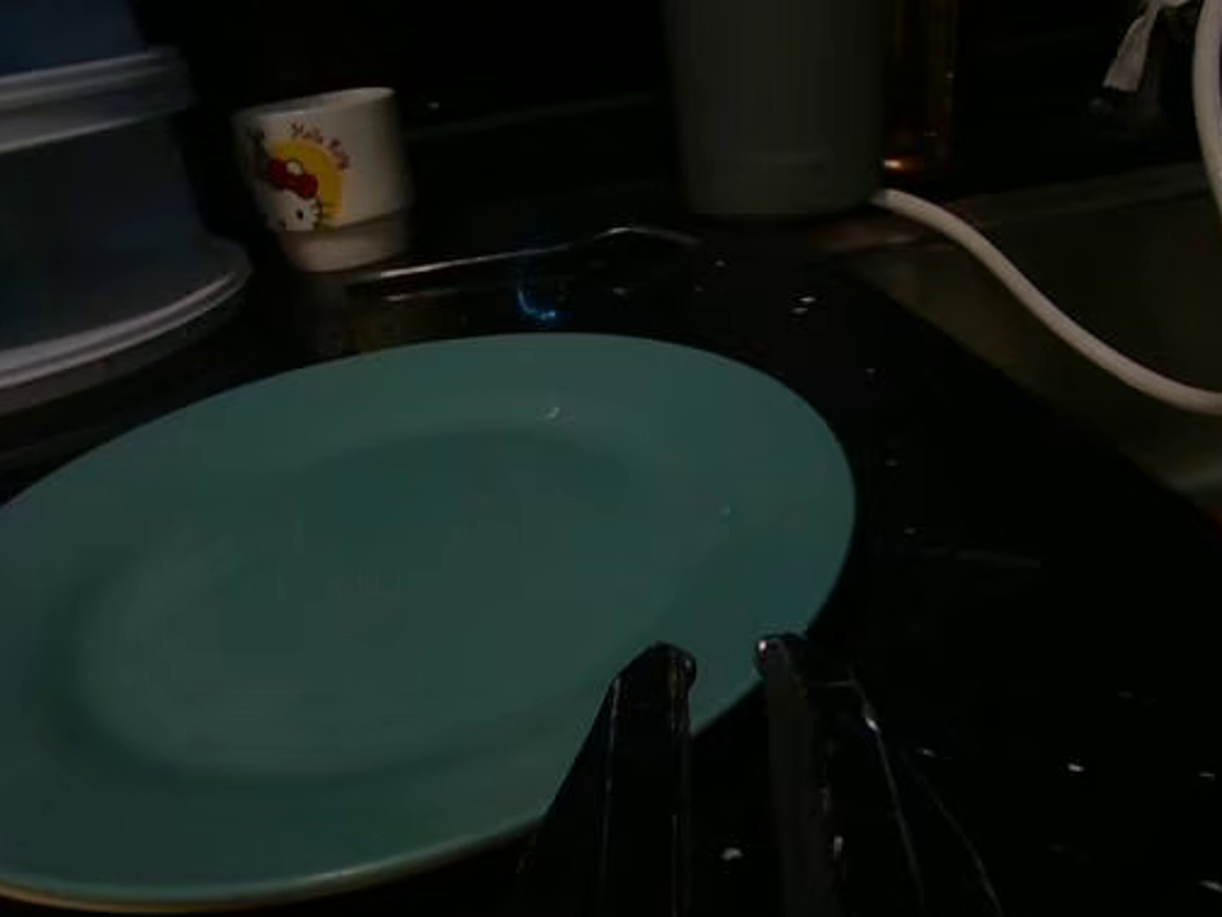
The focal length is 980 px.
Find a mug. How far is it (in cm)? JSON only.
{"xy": [321, 156], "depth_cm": 48.5}
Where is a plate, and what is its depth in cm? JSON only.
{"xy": [294, 644], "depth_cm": 22.1}
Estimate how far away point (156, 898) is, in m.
0.142
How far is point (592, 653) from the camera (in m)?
0.204
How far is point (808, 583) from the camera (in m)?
0.192
